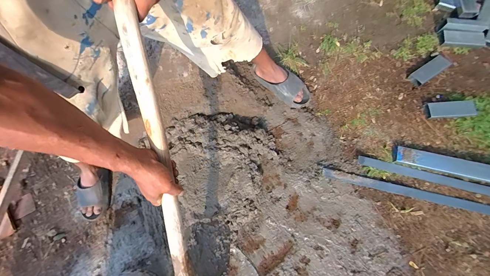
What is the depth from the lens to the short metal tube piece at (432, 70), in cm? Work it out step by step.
Opposite edges: (411, 82), (446, 58)
Actual size across the view ≈ 17.2 cm
Size in pixels = √((446 − 411)² + (82 − 58)²) = 42 px
Focal length ≈ 230 px
Depth = focal length × actual size / size in pixels = 230 × 17.2 / 42 = 94.2 cm
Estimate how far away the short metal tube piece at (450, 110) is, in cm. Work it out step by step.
Opposite edges: (424, 111), (476, 108)
Actual size across the view ≈ 19.4 cm
Size in pixels = √((476 − 424)² + (111 − 108)²) = 52 px
Depth = focal length × actual size / size in pixels = 230 × 19.4 / 52 = 85.8 cm
